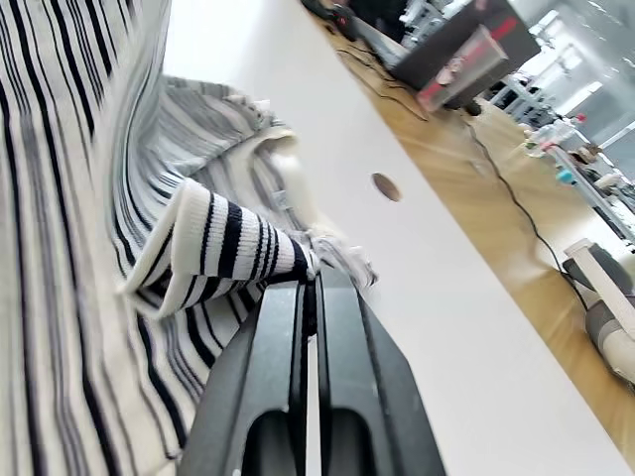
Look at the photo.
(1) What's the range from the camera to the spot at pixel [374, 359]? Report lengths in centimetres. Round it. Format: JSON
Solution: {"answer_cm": 6}
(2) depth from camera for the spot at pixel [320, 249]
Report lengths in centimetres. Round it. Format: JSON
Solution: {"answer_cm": 18}
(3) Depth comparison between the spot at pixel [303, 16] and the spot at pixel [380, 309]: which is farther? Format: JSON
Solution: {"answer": "spot at pixel [303, 16]"}
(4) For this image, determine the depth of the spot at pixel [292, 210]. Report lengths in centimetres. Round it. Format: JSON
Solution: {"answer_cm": 24}
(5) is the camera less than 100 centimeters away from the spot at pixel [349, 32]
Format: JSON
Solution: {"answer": true}
